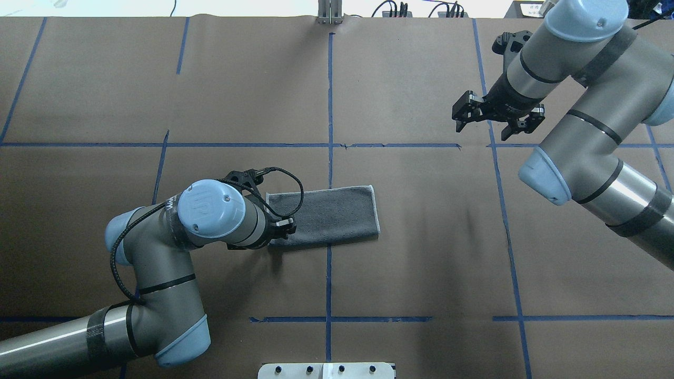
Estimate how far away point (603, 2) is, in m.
0.43
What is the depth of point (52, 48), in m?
0.99
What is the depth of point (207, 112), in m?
0.93
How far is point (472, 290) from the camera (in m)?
0.78
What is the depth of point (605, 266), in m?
0.80
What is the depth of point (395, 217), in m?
0.83
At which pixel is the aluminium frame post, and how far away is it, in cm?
(329, 11), 99.0 cm
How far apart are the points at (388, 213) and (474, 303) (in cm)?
25.9
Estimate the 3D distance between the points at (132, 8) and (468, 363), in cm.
138.7
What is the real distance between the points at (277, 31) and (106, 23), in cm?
47.6
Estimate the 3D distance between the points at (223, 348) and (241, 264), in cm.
16.7
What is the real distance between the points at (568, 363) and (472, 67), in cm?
72.3
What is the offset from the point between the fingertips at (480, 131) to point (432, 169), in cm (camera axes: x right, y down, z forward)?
-5.9, 6.8, 14.7
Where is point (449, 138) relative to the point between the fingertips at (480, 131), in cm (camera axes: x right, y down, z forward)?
-1.0, -1.1, 17.2
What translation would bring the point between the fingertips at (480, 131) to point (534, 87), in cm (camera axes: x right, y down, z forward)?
0.2, -3.3, -19.8
